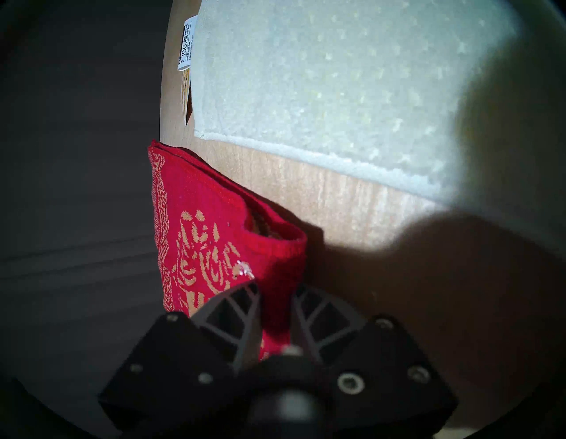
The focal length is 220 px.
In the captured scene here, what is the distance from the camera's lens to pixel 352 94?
0.063 m

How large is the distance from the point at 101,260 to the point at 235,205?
948mm

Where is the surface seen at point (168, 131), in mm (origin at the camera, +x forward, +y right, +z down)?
(264, -145, -112)

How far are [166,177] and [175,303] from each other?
158mm

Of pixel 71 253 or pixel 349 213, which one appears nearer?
pixel 349 213

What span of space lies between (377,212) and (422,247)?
0.69 inches

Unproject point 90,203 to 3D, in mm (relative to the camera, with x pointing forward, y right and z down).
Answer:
(686, -683, -54)

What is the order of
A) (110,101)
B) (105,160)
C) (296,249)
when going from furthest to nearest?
(105,160) > (110,101) > (296,249)

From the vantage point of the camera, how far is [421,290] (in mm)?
62

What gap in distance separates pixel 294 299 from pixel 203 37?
0.171 meters

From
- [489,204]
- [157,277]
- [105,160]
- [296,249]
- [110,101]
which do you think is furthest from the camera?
[157,277]

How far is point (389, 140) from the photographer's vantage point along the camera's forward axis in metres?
0.057

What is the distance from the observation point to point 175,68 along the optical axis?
22.4 cm

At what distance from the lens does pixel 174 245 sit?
0.766 ft

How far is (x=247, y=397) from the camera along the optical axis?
0.149 feet

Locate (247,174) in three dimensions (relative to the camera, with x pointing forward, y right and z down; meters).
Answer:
(0.130, -0.020, -0.026)

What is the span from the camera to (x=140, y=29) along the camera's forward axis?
1.833 ft

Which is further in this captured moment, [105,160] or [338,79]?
[105,160]

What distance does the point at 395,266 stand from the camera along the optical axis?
68mm

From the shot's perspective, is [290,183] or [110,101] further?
[110,101]

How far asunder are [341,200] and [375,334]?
47 millimetres

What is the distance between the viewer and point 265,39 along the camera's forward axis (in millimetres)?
87

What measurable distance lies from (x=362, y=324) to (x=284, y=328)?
4.4 centimetres
